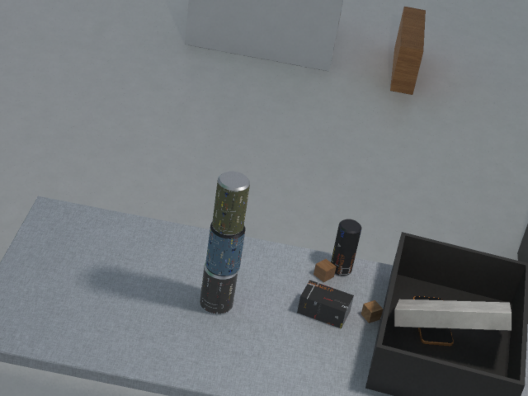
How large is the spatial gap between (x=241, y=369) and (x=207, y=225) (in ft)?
5.898

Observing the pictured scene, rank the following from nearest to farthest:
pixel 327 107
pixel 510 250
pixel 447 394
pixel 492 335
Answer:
1. pixel 447 394
2. pixel 492 335
3. pixel 510 250
4. pixel 327 107

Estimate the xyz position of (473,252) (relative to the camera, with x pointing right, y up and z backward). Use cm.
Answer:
(48.0, -12.4, -238.8)

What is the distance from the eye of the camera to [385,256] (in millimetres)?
3925

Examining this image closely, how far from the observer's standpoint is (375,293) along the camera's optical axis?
94.99 inches

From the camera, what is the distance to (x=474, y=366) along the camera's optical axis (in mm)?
2254

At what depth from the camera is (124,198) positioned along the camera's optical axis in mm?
4005

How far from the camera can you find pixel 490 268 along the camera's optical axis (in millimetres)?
2401

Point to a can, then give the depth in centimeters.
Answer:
(230,203), 210.5 centimeters

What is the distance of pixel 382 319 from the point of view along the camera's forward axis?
2.162 meters

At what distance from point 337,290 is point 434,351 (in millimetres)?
248

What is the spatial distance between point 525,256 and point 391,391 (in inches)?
73.60

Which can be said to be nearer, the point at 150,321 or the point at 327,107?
the point at 150,321

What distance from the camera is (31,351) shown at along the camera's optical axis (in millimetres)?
2126

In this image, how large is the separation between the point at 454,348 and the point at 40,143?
2.406 m

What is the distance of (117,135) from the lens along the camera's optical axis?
4.345 metres

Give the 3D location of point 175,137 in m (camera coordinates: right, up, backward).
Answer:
(-0.373, 0.255, -4.391)

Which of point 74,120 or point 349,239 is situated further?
point 74,120
